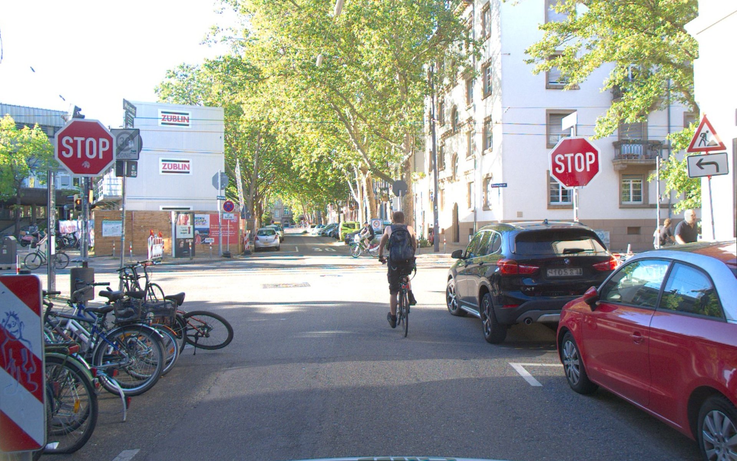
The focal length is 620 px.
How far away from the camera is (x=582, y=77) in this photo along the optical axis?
1416 cm

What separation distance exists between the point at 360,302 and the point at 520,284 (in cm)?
540

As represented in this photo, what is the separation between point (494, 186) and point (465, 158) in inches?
337

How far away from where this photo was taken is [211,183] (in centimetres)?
3932

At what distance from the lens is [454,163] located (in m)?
44.0

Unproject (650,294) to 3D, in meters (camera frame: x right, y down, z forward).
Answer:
(2.12, 0.50, 4.77)

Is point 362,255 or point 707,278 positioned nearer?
point 707,278

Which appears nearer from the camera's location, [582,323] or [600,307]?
[600,307]

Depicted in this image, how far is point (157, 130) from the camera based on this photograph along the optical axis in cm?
3791

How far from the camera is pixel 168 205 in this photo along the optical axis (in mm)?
38128

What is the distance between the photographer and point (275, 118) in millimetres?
43560

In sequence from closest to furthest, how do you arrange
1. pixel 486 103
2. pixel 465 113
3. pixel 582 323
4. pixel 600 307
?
1. pixel 600 307
2. pixel 582 323
3. pixel 486 103
4. pixel 465 113

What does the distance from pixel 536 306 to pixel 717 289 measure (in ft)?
12.9

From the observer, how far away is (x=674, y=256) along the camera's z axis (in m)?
4.64

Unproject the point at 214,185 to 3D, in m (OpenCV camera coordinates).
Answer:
(-10.19, -2.51, 39.52)

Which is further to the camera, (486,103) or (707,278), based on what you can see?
(486,103)

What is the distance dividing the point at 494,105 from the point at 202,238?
18741 mm

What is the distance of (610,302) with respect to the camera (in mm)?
5433

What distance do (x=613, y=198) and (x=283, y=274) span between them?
21332mm

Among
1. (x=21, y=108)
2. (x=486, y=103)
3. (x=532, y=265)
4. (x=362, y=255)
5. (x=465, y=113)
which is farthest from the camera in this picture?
(x=21, y=108)

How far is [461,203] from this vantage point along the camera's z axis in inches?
1648

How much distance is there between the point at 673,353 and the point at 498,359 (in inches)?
136

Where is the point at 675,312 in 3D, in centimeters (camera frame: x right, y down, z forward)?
(213, 58, 439)
